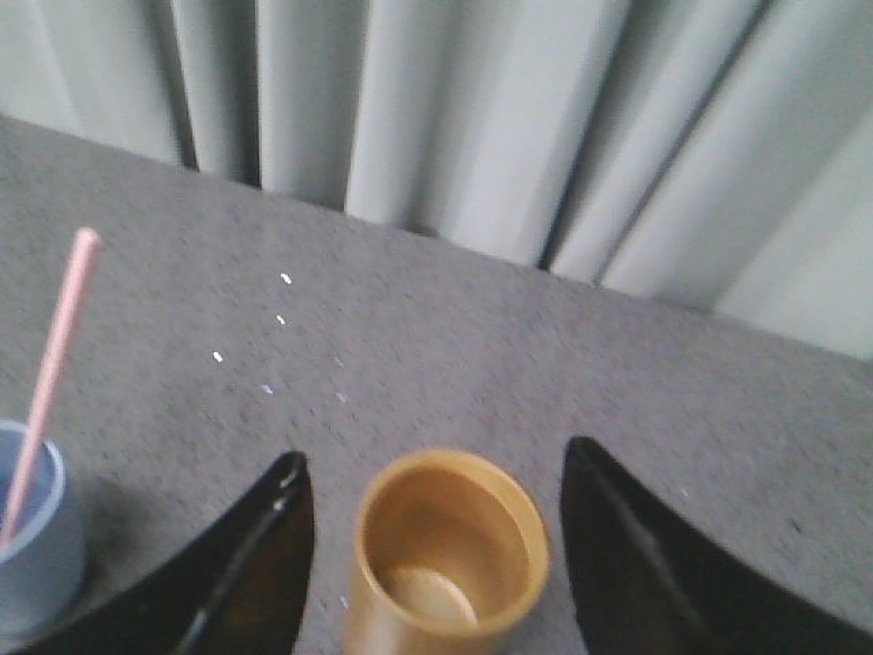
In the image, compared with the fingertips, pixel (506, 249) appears higher.
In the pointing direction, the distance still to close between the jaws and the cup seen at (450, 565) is 7.8 inches.
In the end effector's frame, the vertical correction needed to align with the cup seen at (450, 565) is 7.4 inches down.
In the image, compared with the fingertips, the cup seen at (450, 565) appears lower.
